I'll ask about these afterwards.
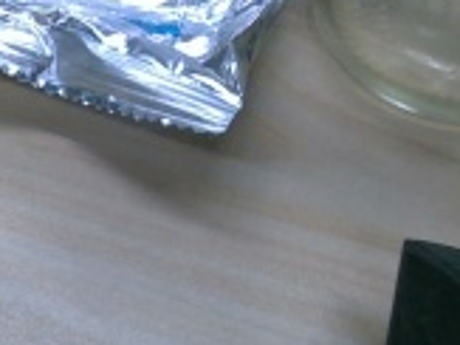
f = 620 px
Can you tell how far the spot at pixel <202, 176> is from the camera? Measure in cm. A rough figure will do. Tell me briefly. I'd estimate 12 cm.
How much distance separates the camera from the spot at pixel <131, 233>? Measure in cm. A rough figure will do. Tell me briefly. I'd estimate 11 cm.
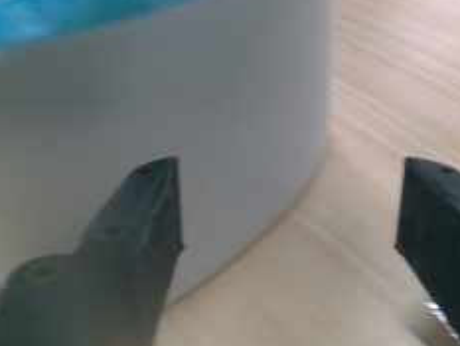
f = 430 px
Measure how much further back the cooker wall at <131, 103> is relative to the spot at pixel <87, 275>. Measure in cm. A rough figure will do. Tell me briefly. Close to 7 cm.
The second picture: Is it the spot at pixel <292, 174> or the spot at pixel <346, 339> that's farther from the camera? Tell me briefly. The spot at pixel <292, 174> is further.
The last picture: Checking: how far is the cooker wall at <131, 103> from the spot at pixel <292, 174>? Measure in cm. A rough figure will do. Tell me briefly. Close to 10 cm.
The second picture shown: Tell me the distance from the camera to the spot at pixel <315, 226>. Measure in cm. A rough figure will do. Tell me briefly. Approximately 21 cm.
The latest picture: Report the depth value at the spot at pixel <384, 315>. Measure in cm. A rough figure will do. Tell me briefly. It's about 18 cm away.
